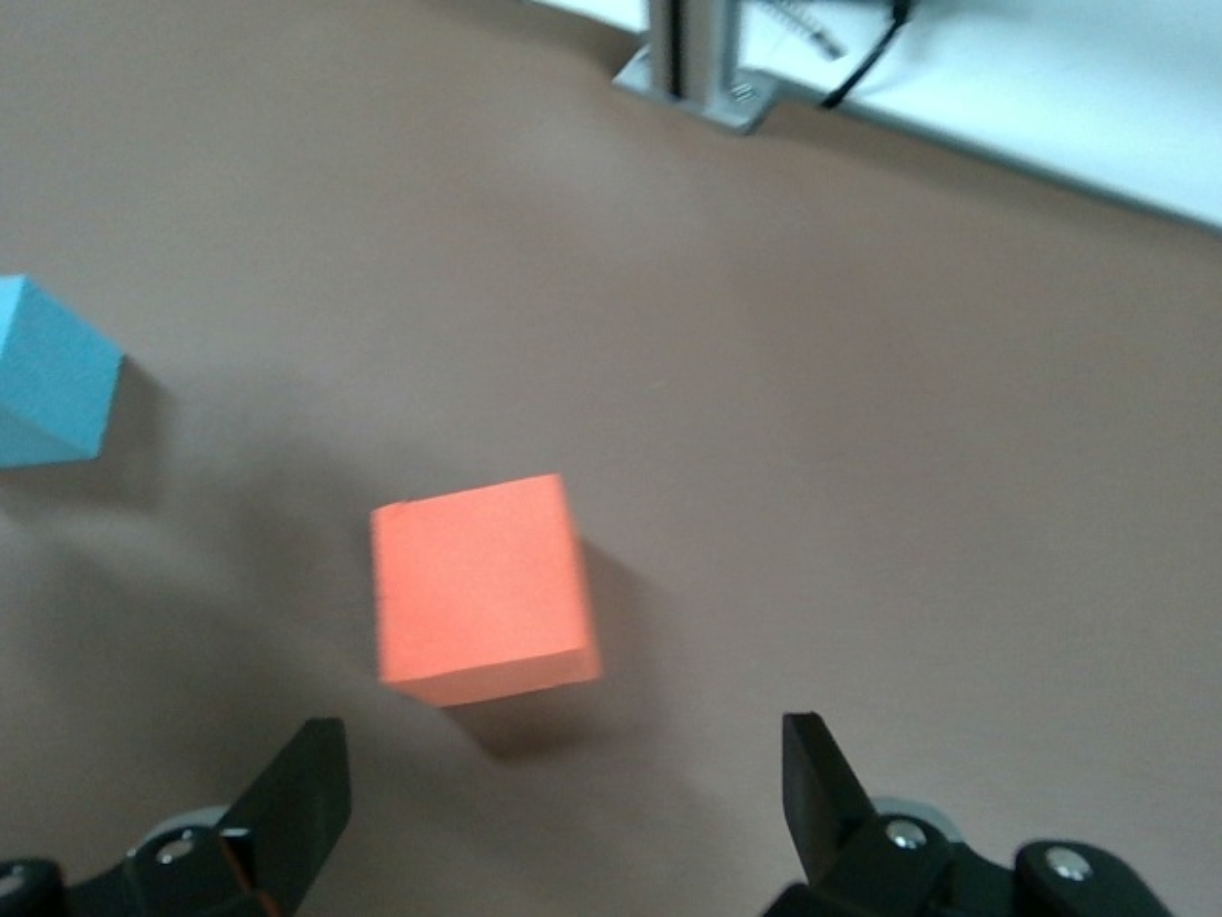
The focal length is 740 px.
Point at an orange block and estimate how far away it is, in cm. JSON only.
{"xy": [478, 568], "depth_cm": 23.6}
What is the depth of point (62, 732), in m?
0.286
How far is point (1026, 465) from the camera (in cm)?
29.7
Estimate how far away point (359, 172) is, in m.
0.402
